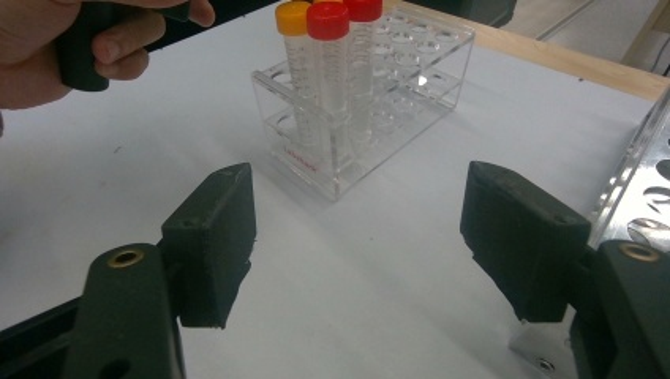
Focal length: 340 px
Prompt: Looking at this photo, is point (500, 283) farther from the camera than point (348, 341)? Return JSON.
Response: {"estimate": false}

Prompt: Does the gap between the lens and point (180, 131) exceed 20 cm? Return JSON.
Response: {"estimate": true}

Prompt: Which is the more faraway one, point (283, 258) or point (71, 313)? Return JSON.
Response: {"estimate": "point (283, 258)"}

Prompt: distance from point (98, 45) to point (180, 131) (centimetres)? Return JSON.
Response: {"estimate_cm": 13.1}

